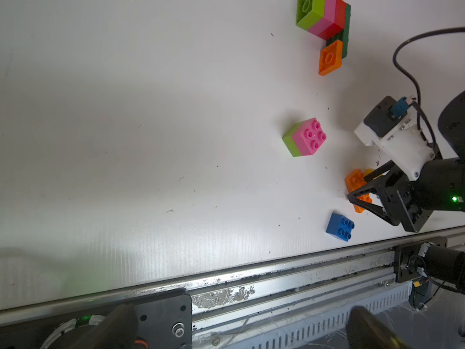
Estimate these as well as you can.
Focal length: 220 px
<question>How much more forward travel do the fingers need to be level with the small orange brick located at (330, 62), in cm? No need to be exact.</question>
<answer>28 cm</answer>
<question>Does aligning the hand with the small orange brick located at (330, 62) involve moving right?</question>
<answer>Yes</answer>
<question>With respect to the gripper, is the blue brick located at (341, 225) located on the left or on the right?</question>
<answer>Right</answer>
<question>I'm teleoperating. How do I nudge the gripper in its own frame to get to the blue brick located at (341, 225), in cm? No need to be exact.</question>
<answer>15 cm to the right, 10 cm down, 21 cm forward</answer>
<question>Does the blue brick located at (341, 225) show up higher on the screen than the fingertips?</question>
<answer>Yes</answer>
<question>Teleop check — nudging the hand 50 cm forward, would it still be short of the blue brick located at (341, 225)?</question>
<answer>No</answer>
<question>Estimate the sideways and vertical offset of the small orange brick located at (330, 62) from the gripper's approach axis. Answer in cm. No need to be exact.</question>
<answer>12 cm to the right, 10 cm up</answer>
